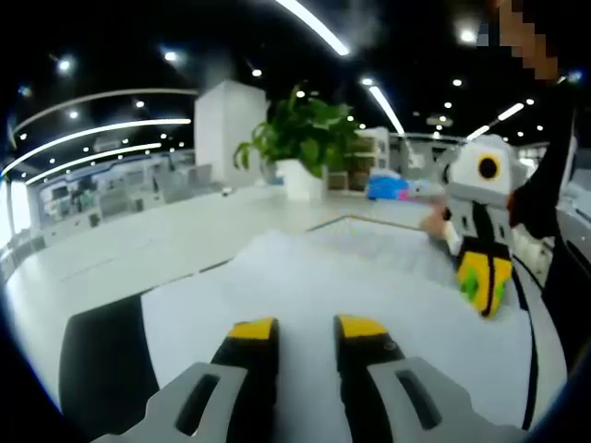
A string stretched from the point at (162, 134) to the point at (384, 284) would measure 584 centimeters.
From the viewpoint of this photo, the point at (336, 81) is 309 centimeters away.
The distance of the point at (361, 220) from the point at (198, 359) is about 36 centimeters.
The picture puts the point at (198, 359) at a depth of 9 centimeters.
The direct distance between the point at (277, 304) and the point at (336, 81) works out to 420 centimeters.
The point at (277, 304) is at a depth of 15 centimeters.
